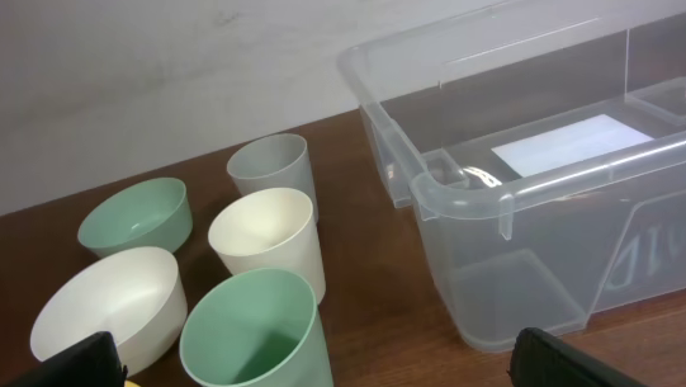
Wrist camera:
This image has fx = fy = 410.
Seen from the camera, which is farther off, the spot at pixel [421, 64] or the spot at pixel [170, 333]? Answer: the spot at pixel [421, 64]
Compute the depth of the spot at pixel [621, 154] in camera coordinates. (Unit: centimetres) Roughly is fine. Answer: 17 centimeters
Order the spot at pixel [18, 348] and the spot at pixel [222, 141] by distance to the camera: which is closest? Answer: the spot at pixel [18, 348]
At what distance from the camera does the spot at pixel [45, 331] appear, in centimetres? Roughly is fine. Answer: 30 centimeters
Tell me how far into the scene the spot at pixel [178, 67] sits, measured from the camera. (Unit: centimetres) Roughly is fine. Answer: 55 centimeters
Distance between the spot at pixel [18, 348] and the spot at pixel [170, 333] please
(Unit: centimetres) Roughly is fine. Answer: 18 centimeters
